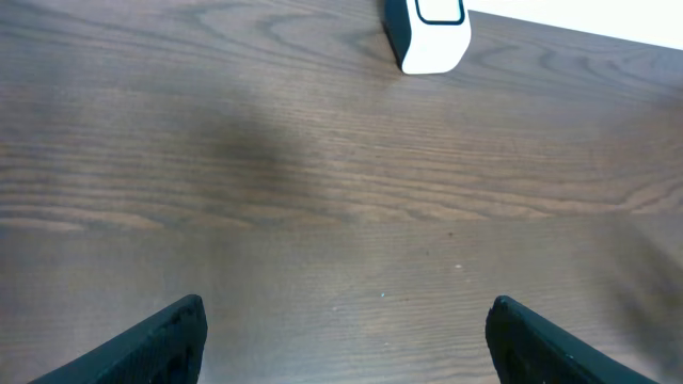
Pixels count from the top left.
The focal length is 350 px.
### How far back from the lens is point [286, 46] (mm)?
413 mm

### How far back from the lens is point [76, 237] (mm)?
281 mm

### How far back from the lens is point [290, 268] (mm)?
320 mm

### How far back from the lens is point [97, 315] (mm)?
265 mm

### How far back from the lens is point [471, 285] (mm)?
365 mm

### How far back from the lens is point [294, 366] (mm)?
291 mm

